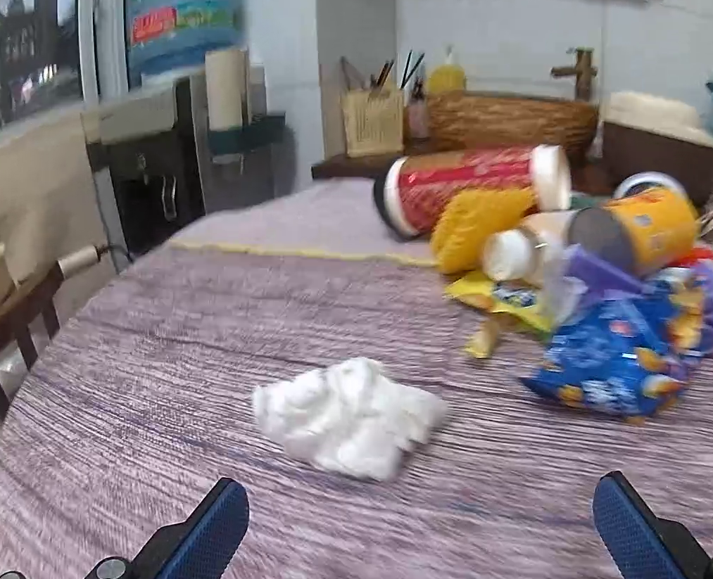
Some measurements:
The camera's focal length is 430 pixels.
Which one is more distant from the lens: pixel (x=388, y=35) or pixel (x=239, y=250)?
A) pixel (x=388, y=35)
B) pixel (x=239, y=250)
A
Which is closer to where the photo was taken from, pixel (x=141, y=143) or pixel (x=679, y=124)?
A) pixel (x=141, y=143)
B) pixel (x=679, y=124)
B
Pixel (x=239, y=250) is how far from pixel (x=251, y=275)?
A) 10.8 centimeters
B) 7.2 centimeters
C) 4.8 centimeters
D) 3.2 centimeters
B
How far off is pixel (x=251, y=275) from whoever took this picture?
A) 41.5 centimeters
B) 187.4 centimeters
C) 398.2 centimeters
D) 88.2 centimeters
A
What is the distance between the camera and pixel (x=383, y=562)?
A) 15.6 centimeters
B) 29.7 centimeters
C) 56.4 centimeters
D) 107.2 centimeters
A
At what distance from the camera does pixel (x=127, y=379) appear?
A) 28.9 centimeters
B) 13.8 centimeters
A
